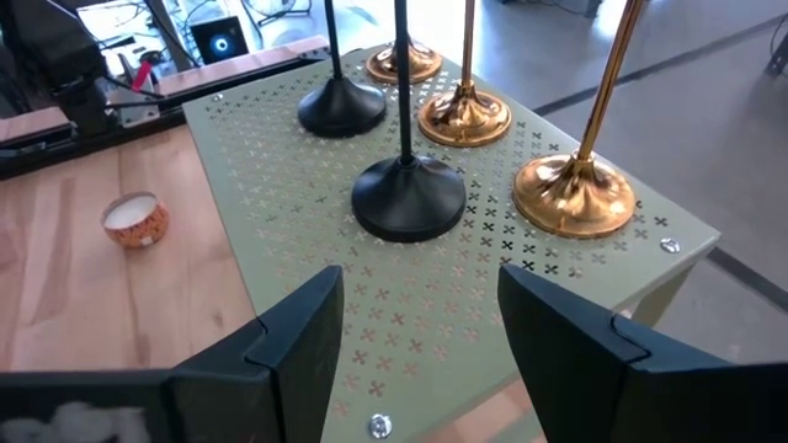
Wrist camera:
Am I, at my fingertips, closer than 5 centimetres to the black holder at <409, 190>?
=> No.
